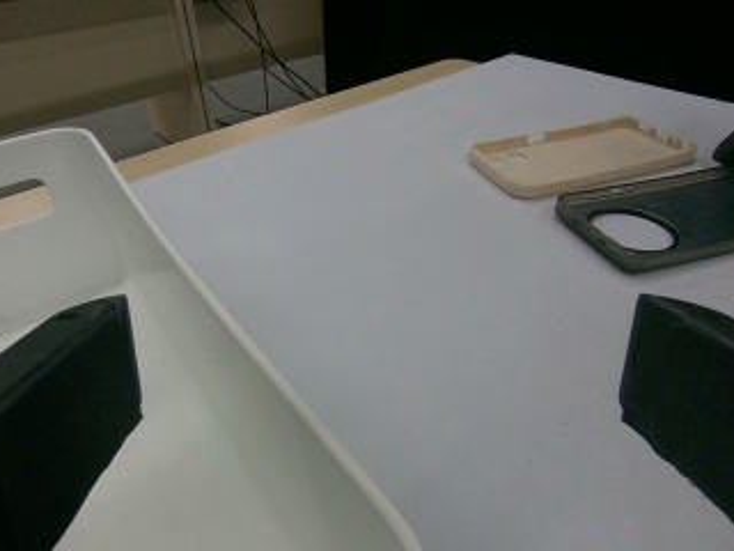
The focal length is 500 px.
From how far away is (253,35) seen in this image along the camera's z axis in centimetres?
161.4

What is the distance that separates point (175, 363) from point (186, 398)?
24 millimetres

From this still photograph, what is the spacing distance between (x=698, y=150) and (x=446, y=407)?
1.145 feet

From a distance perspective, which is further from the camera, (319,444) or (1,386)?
(319,444)

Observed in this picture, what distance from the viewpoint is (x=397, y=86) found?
62.2 centimetres

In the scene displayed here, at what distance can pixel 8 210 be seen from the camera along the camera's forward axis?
408 mm

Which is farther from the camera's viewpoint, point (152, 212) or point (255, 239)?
point (152, 212)

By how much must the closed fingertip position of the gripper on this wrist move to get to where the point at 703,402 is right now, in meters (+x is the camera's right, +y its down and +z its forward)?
(0.045, 0.012, -0.038)

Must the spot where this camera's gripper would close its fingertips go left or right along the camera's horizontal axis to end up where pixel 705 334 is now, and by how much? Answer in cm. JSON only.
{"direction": "right", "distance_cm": 4.5}

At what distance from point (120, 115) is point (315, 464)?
100.83 inches

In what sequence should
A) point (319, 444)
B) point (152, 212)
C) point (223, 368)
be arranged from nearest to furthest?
1. point (319, 444)
2. point (223, 368)
3. point (152, 212)

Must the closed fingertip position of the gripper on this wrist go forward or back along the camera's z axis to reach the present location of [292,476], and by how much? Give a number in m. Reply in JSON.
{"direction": "forward", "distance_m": 0.036}

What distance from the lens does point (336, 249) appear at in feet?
1.063

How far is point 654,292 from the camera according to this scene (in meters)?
0.289

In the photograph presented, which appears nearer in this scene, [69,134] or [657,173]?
[69,134]

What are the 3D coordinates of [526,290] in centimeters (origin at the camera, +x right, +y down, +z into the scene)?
(9.1, 0.9, 29.2)

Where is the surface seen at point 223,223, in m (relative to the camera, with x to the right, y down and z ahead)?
(-0.103, -0.037, 0.349)

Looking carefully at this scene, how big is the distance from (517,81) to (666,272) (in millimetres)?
340

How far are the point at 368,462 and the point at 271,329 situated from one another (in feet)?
0.305

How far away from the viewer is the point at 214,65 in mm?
1609

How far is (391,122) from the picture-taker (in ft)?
1.599

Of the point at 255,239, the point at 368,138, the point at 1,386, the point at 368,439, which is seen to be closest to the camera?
the point at 1,386

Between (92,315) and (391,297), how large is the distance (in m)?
0.218

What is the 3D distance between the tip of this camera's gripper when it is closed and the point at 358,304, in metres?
0.170

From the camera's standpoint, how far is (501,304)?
28.3cm

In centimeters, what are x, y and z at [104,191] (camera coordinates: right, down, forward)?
(-13.2, -4.2, 24.0)

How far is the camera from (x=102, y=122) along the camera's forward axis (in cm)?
221.5
